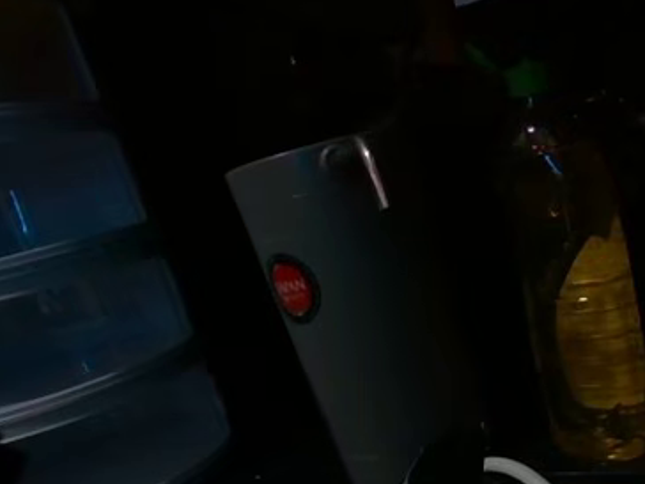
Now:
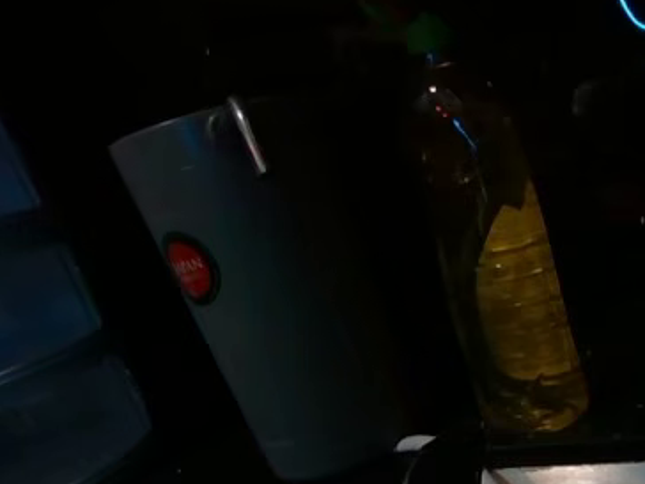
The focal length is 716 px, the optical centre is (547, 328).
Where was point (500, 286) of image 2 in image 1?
[580, 317]
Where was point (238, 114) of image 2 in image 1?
[364, 152]
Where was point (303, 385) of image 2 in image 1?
[389, 404]
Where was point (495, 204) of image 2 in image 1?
[580, 239]
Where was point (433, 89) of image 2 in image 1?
[531, 129]
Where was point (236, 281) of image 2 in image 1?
[334, 302]
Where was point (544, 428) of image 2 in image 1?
[615, 456]
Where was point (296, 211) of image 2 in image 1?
[394, 239]
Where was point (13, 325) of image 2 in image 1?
[115, 332]
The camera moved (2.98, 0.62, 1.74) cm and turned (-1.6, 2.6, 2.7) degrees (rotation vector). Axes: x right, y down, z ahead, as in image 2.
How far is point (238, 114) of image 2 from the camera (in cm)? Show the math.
Match in image 1: (364, 152)
Lens distortion: small
With the camera's turn undone = (364, 152) rotated by (1.6, -2.6, -2.7) degrees = (319, 138)
Shift in x = 319 - 238 = 81 px
Pixels from centre = 319 - 547 = -228 px
Depth = (focal length * move right - pixels from centre * move ahead) / shift = (716 * 2.98 - (-228) * 1.74) / 81 = (2133.68 - (-396.72)) / 81 = 2530.4 / 81 = 31.2 cm
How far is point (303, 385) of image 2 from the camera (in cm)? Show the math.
Match in image 1: (389, 404)
Lens distortion: small
With the camera's turn undone = (389, 404) rotated by (1.6, -2.6, -2.7) degrees = (358, 393)
Shift in x = 358 - 303 = 55 px
Pixels from centre = 358 - 547 = -189 px
Depth = (focal length * move right - pixels from centre * move ahead) / shift = (716 * 2.98 - (-189) * 1.74) / 55 = (2133.68 - (-328.86)) / 55 = 2462.54 / 55 = 44.8 cm
